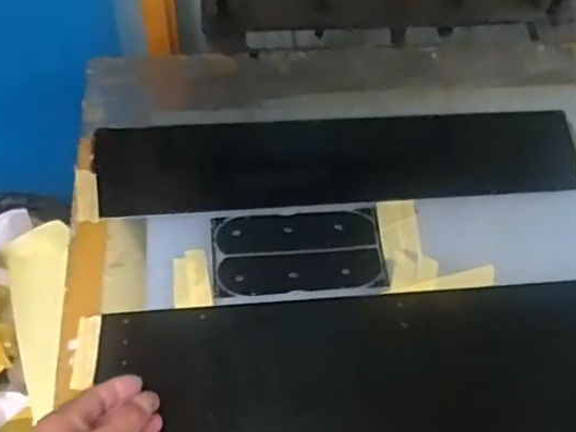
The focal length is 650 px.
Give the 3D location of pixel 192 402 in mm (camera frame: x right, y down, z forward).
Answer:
(-82, 158, 541)

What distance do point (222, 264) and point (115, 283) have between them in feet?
0.333

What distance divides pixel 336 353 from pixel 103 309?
218 mm

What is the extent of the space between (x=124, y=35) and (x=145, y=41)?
39 mm

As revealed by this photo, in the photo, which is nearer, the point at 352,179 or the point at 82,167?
the point at 82,167

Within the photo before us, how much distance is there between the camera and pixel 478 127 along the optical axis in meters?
0.744

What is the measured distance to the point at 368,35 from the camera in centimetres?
101.2

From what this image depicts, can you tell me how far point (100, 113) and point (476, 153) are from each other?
423mm

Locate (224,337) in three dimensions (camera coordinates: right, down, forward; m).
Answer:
(-0.057, 0.110, 0.577)

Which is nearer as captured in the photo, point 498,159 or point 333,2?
point 498,159

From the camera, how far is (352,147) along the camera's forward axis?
2.610ft

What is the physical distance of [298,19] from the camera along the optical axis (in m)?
0.974

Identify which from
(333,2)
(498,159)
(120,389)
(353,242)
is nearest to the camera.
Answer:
(120,389)

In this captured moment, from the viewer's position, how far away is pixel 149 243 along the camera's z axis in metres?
0.629

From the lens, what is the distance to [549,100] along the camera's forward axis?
732 millimetres

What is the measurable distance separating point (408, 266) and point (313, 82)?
0.830 feet

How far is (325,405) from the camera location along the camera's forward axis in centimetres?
56.3

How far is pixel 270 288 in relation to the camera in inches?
23.96

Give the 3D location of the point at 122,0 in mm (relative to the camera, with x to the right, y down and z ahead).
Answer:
(-302, -392, 1186)

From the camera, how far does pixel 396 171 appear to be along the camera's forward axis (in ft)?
2.586

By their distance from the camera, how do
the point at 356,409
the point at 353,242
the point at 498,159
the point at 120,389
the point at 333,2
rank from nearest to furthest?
1. the point at 120,389
2. the point at 356,409
3. the point at 353,242
4. the point at 498,159
5. the point at 333,2

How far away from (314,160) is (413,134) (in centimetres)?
12.4
